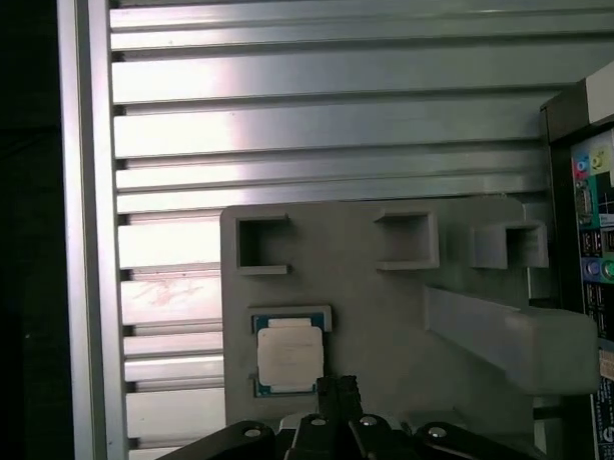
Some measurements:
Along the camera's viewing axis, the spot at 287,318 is 26.4 centimetres out.
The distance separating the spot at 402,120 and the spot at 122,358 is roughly 26.5 centimetres.
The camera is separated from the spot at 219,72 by 29.2 centimetres.
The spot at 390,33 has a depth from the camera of 29.7 centimetres.
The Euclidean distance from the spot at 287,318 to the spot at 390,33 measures 22.1 centimetres.
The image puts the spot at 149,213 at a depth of 28.8 centimetres.
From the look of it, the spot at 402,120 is 29.3 centimetres from the camera.
